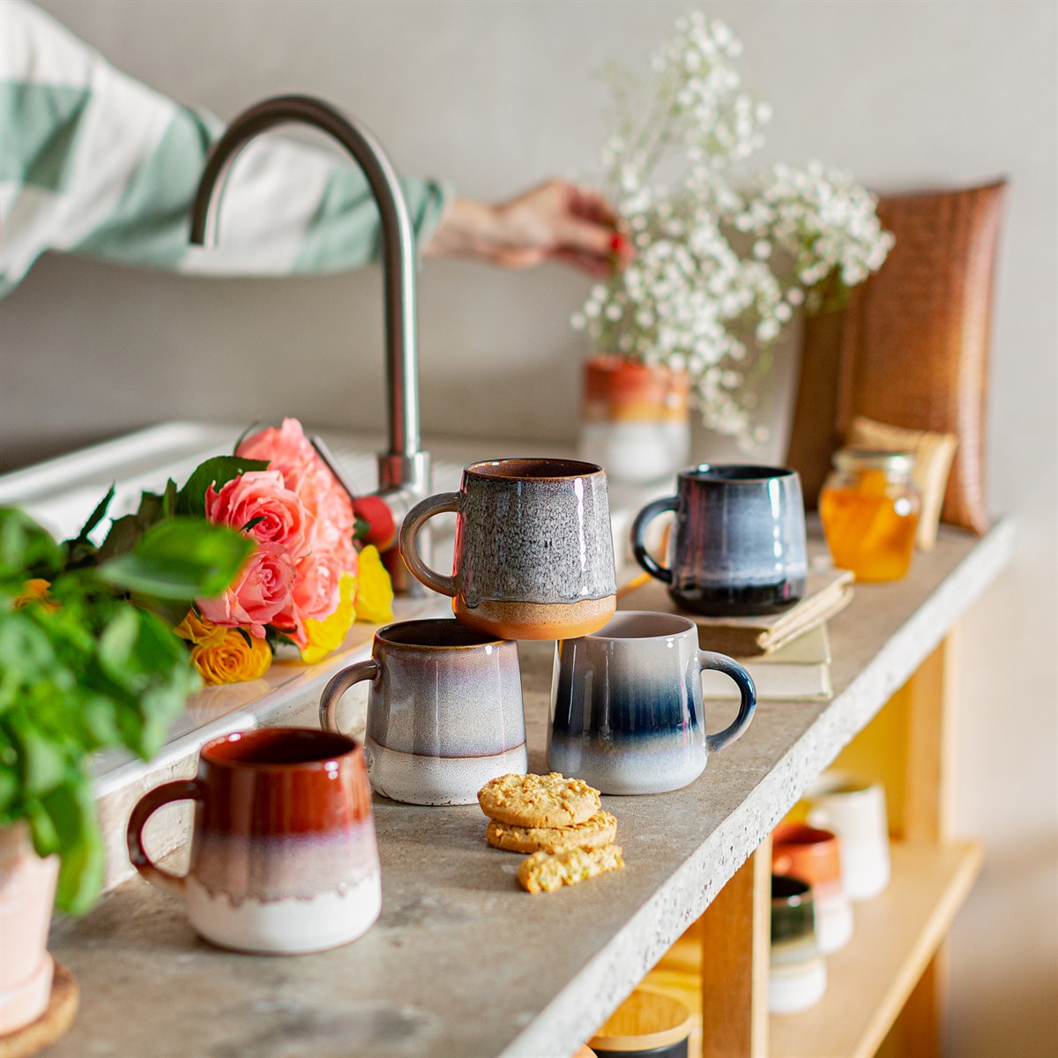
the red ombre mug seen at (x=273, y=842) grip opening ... 0.3 ft.
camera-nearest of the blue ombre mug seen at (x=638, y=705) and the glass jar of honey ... The blue ombre mug.
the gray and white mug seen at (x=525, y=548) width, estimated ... 0.3 ft.
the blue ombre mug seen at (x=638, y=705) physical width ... 0.3 ft.
